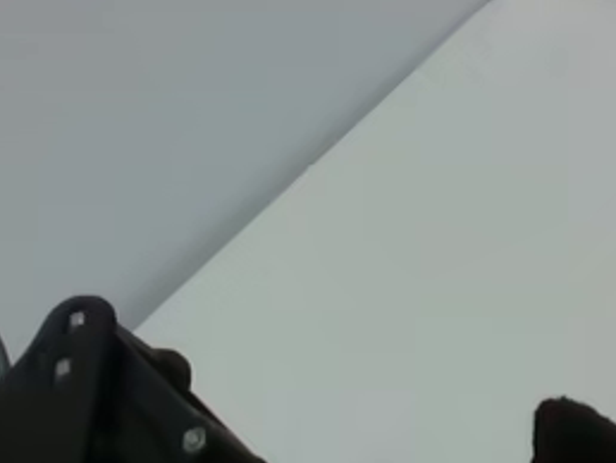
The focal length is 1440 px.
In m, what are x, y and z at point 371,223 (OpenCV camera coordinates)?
(0.031, -0.004, 0.704)

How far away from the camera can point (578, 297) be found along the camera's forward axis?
580 millimetres

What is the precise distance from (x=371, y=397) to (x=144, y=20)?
0.235 metres

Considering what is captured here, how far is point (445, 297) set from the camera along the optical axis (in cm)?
62.8

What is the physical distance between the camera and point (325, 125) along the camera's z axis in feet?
2.590

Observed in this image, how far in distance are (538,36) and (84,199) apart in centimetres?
24.6

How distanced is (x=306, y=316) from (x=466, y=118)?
0.135 metres

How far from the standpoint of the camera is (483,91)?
0.735m

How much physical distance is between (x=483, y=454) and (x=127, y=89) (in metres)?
0.288

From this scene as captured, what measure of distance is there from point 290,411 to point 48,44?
0.219m

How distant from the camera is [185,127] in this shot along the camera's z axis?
751mm

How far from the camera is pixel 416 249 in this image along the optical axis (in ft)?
2.188

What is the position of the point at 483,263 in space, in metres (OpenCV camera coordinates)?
(0.077, 0.014, 0.632)

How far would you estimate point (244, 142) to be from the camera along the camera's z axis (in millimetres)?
769

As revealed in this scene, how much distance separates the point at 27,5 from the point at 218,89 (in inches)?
4.38

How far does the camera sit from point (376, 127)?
30.27 inches

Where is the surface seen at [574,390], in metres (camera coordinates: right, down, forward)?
(0.100, 0.060, 0.544)

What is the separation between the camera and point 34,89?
0.706m
